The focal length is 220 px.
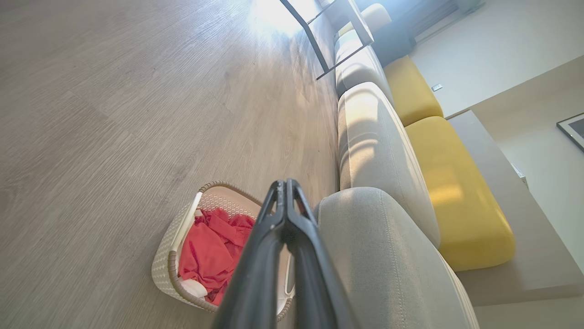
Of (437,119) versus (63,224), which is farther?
(437,119)

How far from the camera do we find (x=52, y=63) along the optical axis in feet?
1.458

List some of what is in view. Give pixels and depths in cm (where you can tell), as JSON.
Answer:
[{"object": "black-legged table", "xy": [328, 41]}, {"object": "basket", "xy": [165, 260], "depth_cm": 35.6}]

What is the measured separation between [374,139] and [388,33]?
2.155 m

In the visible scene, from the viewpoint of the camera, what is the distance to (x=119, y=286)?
0.383m

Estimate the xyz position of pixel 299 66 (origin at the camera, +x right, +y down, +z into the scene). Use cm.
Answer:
(6.2, -61.0, 151.6)

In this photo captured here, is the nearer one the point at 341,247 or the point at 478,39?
the point at 341,247

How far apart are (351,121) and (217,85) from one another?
2.956ft

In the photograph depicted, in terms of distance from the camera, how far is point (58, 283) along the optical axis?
1.074 ft

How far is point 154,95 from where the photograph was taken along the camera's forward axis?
60.2 centimetres

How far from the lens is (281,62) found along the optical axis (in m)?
1.334

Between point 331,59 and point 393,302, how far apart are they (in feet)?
7.451

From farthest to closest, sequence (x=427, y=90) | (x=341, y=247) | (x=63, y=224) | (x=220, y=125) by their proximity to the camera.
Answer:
(x=427, y=90), (x=220, y=125), (x=341, y=247), (x=63, y=224)

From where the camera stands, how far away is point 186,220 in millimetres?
366

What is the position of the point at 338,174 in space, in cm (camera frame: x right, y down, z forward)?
(28.3, 10.5, 128.7)

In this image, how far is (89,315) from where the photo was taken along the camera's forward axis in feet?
1.107

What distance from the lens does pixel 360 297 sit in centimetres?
52.0

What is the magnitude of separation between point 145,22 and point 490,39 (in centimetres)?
355.6
